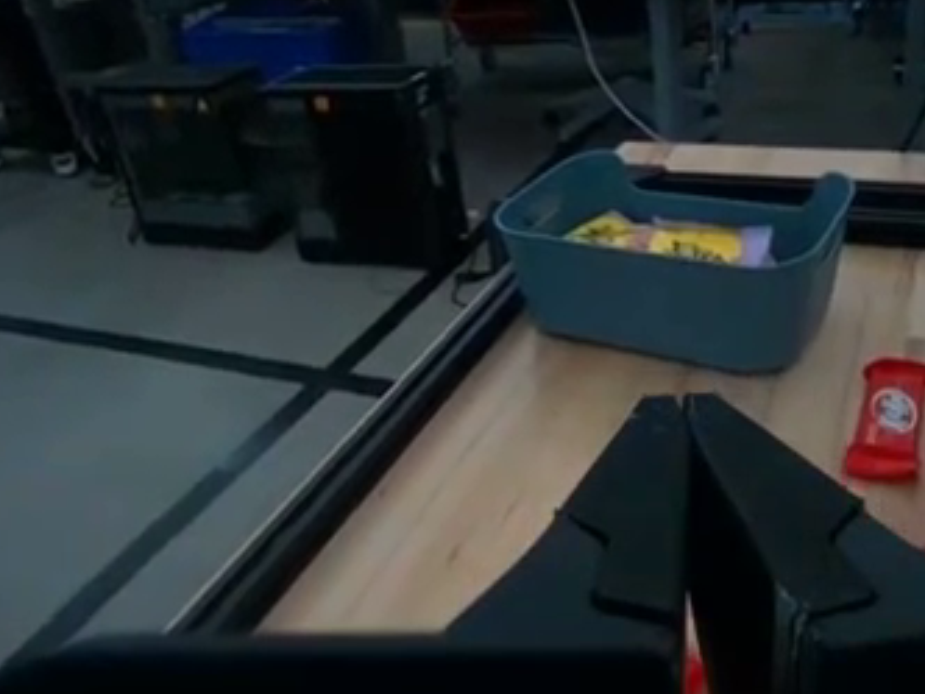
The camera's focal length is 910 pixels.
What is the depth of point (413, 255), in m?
2.59
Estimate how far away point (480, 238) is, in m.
2.67
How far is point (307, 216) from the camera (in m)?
2.67
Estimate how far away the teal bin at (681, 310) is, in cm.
53.4
